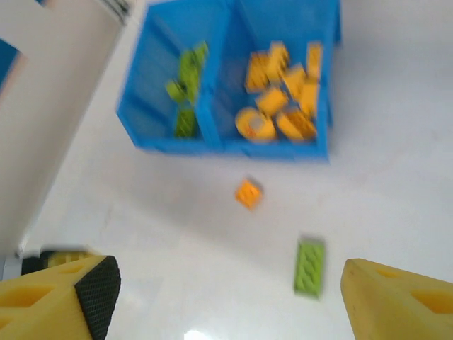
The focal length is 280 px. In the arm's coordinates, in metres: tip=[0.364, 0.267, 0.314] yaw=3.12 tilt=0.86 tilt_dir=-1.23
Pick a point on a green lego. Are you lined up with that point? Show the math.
Green lego: at (310, 251)
Going straight down, the gripper lands at: (316, 264)
Offset right in the picture ≈ -0.007 m
Offset up in the picture ≈ 0.015 m
Picture right, in the arm's axes = (cos(yaw), sin(yaw)) = (cos(3.12), sin(3.12)) = (-1.000, 0.022)
Picture up, in the arm's axes = (-sin(yaw), cos(yaw)) = (-0.022, -1.000)
Move = offset right * picture right + offset up * picture up = -0.007 * (-1.000, 0.022) + 0.015 * (-0.022, -1.000) = (0.007, -0.015) m
Target = tip + move = (0.364, 0.267) + (0.007, -0.015) = (0.371, 0.252) m
Distance to move = sqrt(0.007^2 + (-0.015)^2) = 0.017 m
Lined up (within 0.02 m)? 0.017 < 0.02, so yes
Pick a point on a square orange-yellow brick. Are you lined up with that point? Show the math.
Square orange-yellow brick: at (249, 194)
Going straight down, the gripper lands at: (316, 264)
Offset right in the picture ≈ -0.086 m
Offset up in the picture ≈ 0.096 m
Picture right, in the arm's axes = (cos(yaw), sin(yaw)) = (cos(3.12), sin(3.12)) = (-1.000, 0.022)
Picture up, in the arm's axes = (-sin(yaw), cos(yaw)) = (-0.022, -1.000)
Move = offset right * picture right + offset up * picture up = -0.086 * (-1.000, 0.022) + 0.096 * (-0.022, -1.000) = (0.084, -0.098) m
Target = tip + move = (0.364, 0.267) + (0.084, -0.098) = (0.448, 0.169) m
Distance to move = sqrt(0.084^2 + (-0.098)^2) = 0.129 m
Lined up (within 0.02 m)? 0.129 >= 0.02, so no
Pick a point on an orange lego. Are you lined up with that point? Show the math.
Orange lego: at (257, 81)
Going straight down, the gripper lands at: (316, 264)
Offset right in the picture ≈ -0.063 m
Offset up in the picture ≈ 0.275 m
Picture right, in the arm's axes = (cos(yaw), sin(yaw)) = (cos(3.12), sin(3.12)) = (-1.000, 0.022)
Picture up, in the arm's axes = (-sin(yaw), cos(yaw)) = (-0.022, -1.000)
Move = offset right * picture right + offset up * picture up = -0.063 * (-1.000, 0.022) + 0.275 * (-0.022, -1.000) = (0.057, -0.276) m
Target = tip + move = (0.364, 0.267) + (0.057, -0.276) = (0.421, -0.009) m
Distance to move = sqrt(0.057^2 + (-0.276)^2) = 0.282 m
Lined up (within 0.02 m)? 0.282 >= 0.02, so no
